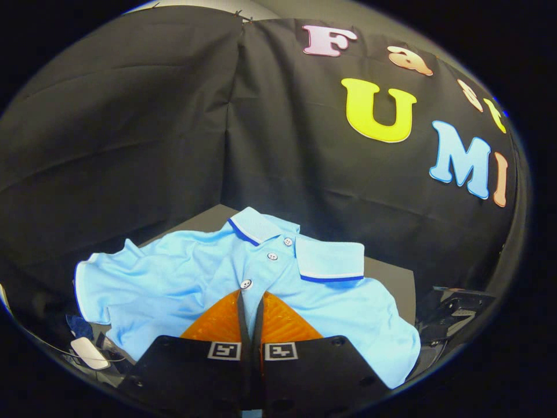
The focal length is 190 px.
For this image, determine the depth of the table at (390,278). Its depth is about 9.3 inches.
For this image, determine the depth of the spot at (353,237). Its depth is about 31.7 inches.
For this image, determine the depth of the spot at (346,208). Its depth is about 30.8 inches.
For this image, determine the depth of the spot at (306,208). Its depth is about 33.6 inches.
